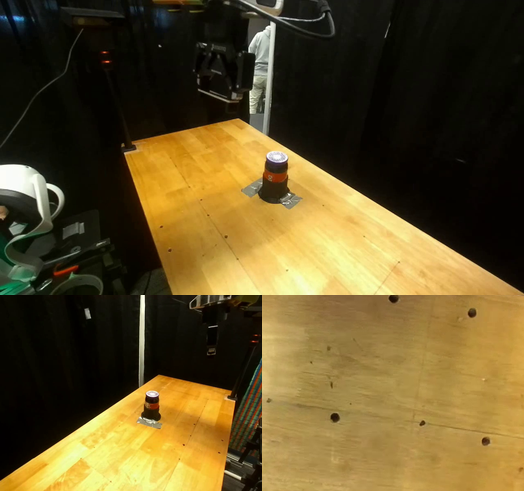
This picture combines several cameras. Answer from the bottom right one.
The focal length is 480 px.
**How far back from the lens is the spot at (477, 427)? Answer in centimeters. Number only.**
51.0

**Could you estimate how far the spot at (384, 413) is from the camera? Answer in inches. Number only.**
19.5

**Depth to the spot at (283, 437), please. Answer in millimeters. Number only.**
481

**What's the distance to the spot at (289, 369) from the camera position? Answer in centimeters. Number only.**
47.9

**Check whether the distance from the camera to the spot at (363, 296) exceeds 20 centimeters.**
Yep

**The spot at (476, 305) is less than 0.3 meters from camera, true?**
Nope

